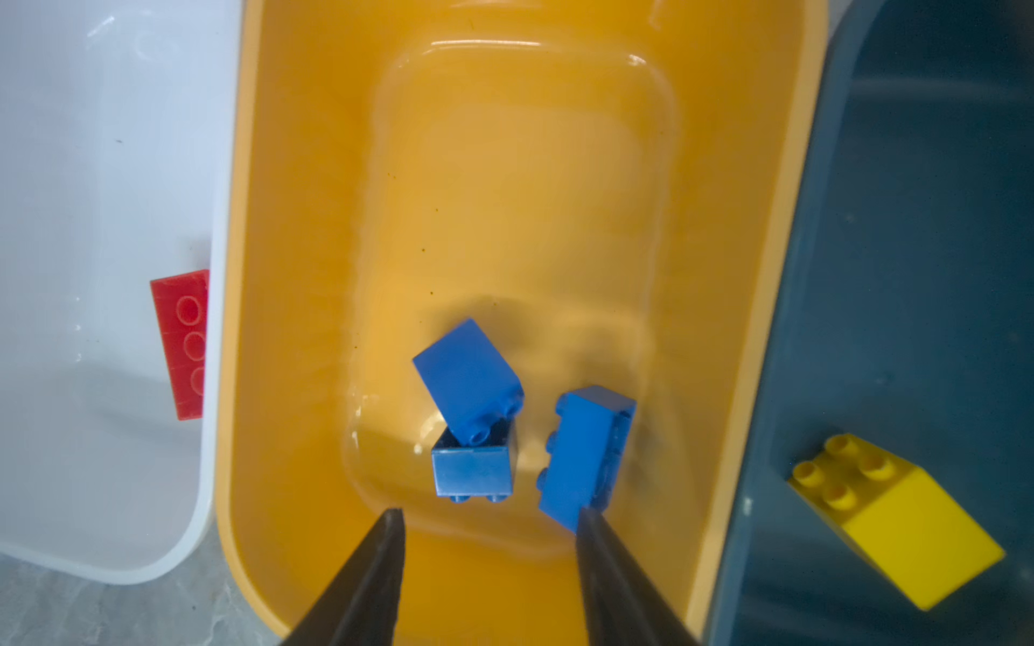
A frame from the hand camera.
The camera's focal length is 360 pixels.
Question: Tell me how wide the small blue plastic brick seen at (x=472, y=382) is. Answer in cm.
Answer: Around 3.2 centimeters

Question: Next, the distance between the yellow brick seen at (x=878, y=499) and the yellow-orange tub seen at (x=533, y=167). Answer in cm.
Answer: Around 17.5 centimeters

